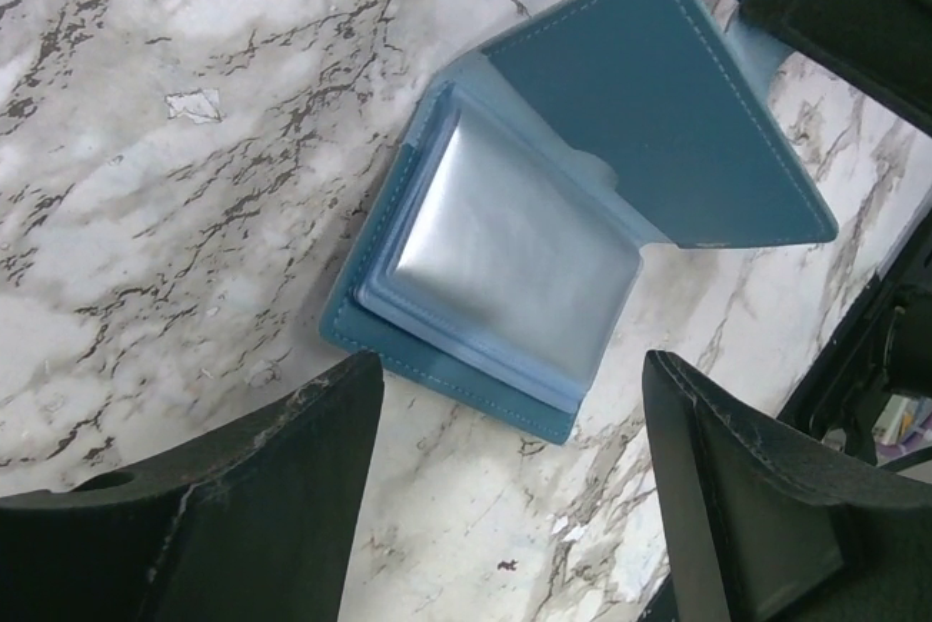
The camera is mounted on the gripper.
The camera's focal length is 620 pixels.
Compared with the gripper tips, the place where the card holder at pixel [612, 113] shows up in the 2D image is higher.
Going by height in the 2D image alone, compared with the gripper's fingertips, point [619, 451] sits lower.
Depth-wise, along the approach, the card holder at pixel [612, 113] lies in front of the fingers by 0.066 meters.
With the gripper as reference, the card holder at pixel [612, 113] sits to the right.
